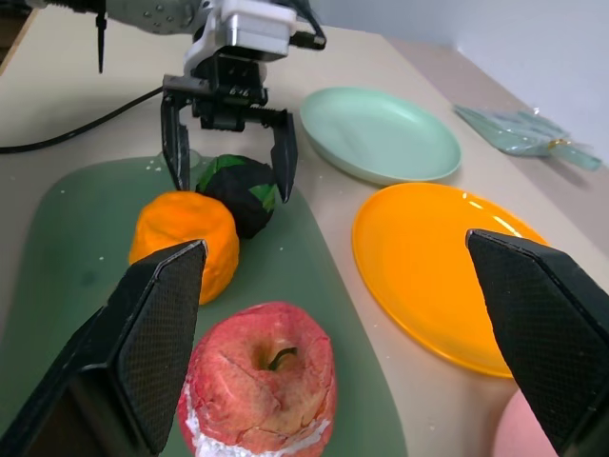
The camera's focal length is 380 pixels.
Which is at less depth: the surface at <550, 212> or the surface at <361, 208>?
surface at <361, 208>
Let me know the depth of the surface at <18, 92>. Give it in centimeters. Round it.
37
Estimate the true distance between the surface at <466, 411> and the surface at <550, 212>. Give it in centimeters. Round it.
30
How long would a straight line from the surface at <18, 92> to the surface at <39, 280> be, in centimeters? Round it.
25
